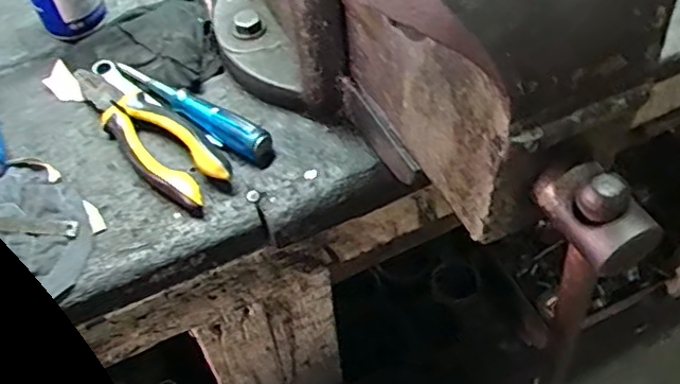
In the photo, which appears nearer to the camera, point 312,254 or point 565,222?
point 565,222

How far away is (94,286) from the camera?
1.572 feet

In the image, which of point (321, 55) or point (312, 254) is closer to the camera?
point (321, 55)

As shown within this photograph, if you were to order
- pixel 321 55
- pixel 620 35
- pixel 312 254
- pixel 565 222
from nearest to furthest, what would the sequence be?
pixel 620 35
pixel 565 222
pixel 321 55
pixel 312 254

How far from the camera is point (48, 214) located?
507mm

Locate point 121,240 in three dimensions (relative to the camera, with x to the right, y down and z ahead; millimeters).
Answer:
(-172, 38, 500)

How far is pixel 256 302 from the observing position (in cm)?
57.4

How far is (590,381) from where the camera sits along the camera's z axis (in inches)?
49.88

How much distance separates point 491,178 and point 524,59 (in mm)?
87

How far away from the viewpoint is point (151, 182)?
52.9cm

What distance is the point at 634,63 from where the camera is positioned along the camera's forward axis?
326 millimetres

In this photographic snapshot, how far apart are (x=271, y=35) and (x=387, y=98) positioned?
0.569ft

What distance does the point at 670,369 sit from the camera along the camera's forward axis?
4.207 ft

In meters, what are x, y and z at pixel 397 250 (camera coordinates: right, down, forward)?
(0.083, 0.084, 0.912)

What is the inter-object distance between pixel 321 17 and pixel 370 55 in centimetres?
5.1

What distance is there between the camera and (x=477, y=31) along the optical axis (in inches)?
11.03

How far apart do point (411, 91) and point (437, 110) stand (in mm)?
33

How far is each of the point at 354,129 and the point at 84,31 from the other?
0.313m

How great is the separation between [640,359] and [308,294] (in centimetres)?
96.1

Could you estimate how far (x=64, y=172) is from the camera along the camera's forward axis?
55.0cm

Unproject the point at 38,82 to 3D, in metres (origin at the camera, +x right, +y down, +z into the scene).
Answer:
(-0.295, -0.107, 0.623)

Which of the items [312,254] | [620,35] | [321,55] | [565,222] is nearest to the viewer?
[620,35]

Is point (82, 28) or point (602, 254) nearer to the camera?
point (602, 254)
